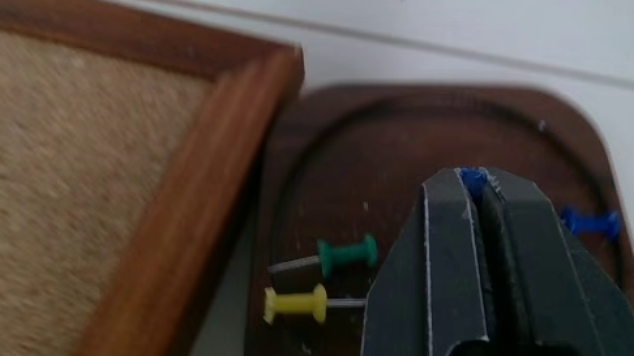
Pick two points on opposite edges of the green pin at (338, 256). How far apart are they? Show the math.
Physical size ≈ 2.3 cm
Edges: (276, 264), (377, 252)
Size in pixels = √((377 − 276)² + (264 − 252)²) = 102 px
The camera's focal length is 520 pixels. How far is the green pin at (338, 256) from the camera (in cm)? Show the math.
Depth = focal length × physical size / size in pixels = 520 × 2.3 / 102 = 11.7 cm
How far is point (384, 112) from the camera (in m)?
0.138
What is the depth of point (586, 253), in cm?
6.7
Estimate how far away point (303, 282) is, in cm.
11.5
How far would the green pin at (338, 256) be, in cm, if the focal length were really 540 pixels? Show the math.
Depth = focal length × physical size / size in pixels = 540 × 2.3 / 102 = 12.2 cm
